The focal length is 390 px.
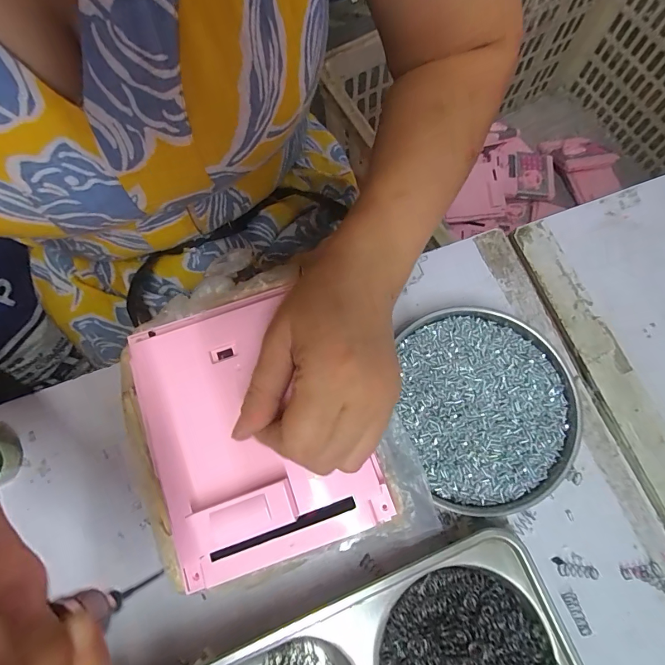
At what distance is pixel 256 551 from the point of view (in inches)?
8.69

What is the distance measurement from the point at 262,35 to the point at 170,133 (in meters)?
0.065

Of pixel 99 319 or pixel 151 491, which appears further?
pixel 99 319

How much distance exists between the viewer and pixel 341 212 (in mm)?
397

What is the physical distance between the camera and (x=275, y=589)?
265mm

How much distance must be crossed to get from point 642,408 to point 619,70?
3.868 ft

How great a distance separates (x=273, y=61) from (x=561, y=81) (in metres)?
1.349

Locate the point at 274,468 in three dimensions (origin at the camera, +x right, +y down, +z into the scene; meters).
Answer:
(-0.034, 0.080, 0.231)

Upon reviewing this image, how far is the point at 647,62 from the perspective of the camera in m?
0.956

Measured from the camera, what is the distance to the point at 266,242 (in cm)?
38.4

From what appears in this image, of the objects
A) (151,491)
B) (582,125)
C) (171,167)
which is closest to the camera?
(171,167)

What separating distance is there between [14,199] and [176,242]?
129 millimetres

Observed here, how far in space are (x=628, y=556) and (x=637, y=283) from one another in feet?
0.643

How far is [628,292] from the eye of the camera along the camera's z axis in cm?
30.8

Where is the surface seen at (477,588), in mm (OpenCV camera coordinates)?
(85, 150, 231)

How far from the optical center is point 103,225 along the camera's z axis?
234mm

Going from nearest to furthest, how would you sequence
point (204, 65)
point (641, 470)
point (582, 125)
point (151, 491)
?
point (204, 65) < point (151, 491) < point (641, 470) < point (582, 125)

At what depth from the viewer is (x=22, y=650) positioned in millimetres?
107

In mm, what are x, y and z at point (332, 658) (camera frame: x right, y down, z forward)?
(0, 197, 238)

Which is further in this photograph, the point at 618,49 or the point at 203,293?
the point at 618,49

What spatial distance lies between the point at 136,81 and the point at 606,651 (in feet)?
1.360

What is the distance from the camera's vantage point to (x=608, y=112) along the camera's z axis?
1099 mm

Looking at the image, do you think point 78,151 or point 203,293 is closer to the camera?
point 78,151
